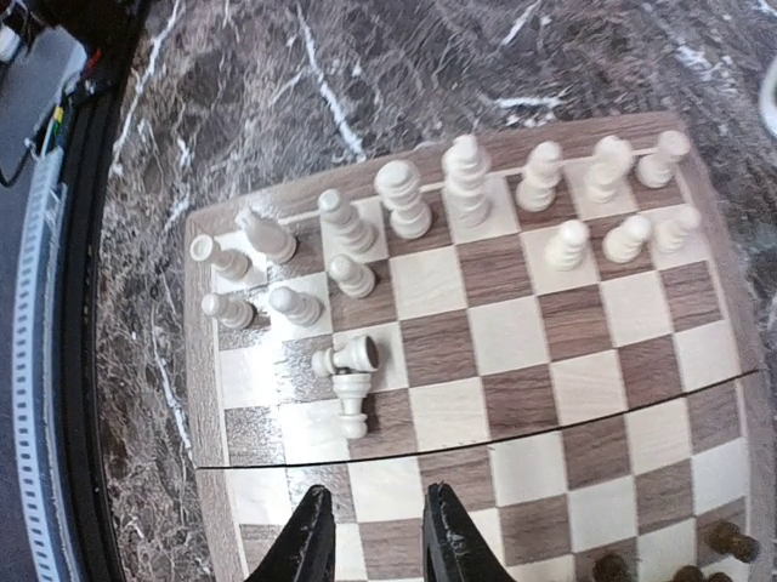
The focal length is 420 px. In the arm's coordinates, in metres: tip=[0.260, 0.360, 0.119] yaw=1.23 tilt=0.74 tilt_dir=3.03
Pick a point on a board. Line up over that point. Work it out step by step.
Board: at (580, 382)
Where the gripper would land: (415, 461)
Offset right in the image ≈ 0.072 m
Offset up in the image ≈ 0.030 m
Image right, in the arm's axes = (cos(yaw), sin(yaw)) = (cos(1.23), sin(1.23)) = (0.334, 0.942)
Image up, in the arm's axes = (-sin(yaw), cos(yaw)) = (-0.942, 0.334)
Move = offset right × image right + offset up × image up = 0.072 × (0.334, 0.942) + 0.030 × (-0.942, 0.334) = (-0.004, 0.078) m
New position = tip + move = (0.260, 0.360) + (-0.004, 0.078) = (0.256, 0.438) m
Distance to move = √((-0.004)² + 0.078²) = 0.078 m
Lined up already (within 0.02 m)? 0.078 ≥ 0.02, so no
